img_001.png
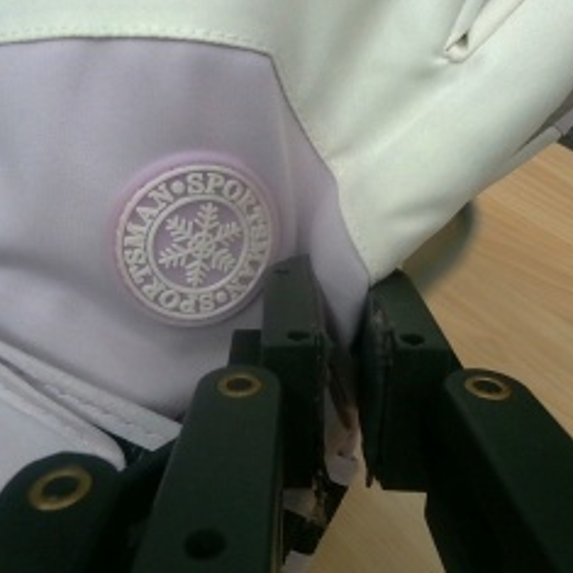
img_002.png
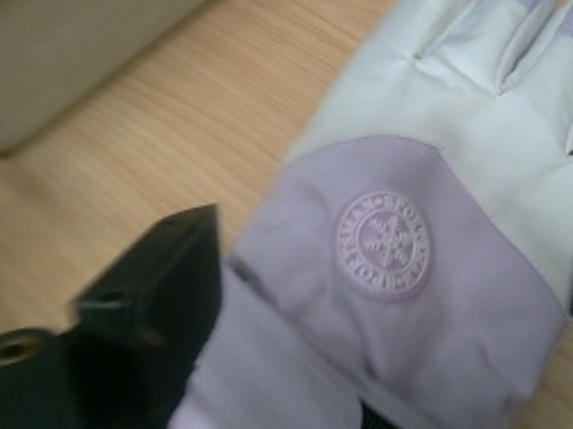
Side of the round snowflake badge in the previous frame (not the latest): left.
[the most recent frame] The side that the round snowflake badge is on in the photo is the right.
